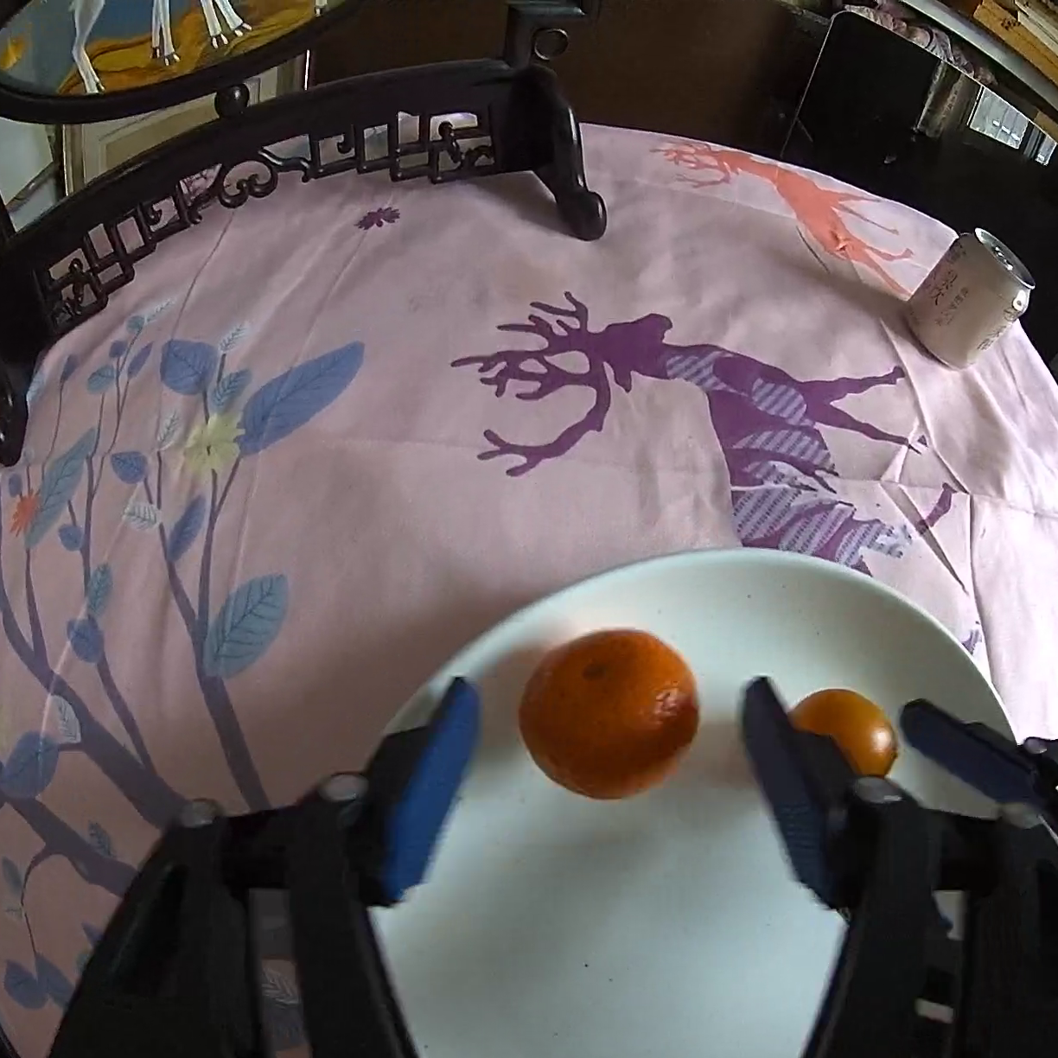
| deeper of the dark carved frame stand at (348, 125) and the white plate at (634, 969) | the dark carved frame stand |
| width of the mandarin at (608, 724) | 4.5 cm |
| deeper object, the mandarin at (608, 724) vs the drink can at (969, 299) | the drink can |
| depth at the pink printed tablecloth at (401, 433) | 18.8 cm |
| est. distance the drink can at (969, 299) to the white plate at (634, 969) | 38.0 cm |
